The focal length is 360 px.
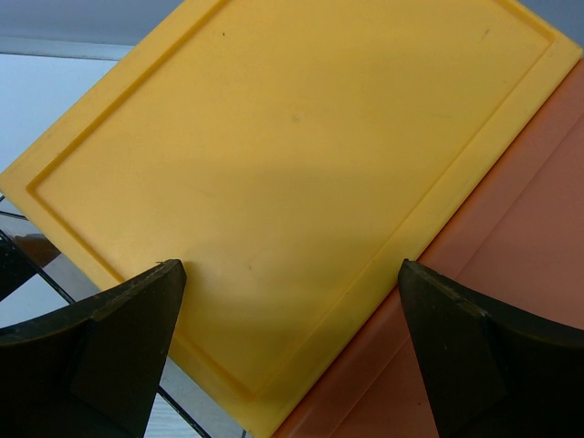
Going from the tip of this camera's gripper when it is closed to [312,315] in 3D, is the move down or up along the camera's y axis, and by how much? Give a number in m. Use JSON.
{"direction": "down", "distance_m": 0.019}

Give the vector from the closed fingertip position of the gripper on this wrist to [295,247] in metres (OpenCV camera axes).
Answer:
(0.003, -0.008, 0.004)

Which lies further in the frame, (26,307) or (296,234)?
(26,307)

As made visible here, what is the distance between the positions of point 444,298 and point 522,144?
3.97 inches

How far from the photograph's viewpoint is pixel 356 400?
14.2 cm

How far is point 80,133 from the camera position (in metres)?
0.159

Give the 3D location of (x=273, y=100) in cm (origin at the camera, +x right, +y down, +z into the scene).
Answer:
(-0.7, -5.4, 16.5)

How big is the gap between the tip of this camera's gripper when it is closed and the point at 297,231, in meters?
0.016

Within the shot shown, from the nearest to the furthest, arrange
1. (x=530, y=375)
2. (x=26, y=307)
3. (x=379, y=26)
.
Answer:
(x=530, y=375), (x=379, y=26), (x=26, y=307)

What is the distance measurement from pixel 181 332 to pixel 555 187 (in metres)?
0.174

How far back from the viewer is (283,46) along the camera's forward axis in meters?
0.170

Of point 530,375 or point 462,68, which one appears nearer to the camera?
point 530,375

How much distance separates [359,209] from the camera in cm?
15.6

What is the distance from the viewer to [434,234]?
0.502 ft

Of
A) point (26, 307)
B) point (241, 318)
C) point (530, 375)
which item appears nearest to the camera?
point (530, 375)

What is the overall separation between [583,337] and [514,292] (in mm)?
88

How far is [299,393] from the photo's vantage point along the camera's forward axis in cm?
14.2

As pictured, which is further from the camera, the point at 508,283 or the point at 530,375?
the point at 508,283

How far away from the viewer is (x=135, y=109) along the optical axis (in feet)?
0.537

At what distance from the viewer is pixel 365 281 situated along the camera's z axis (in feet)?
0.490

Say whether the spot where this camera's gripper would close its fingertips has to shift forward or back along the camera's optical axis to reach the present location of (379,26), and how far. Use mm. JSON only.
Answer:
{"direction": "forward", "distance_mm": 23}

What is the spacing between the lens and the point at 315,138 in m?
0.162

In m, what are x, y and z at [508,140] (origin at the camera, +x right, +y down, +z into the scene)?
(0.099, -0.034, 0.160)

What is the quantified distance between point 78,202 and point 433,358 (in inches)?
6.02

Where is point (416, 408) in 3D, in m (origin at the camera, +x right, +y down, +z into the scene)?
(0.052, 0.077, 0.143)

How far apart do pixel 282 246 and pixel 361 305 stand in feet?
0.133

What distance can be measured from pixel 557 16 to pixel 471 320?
422 millimetres
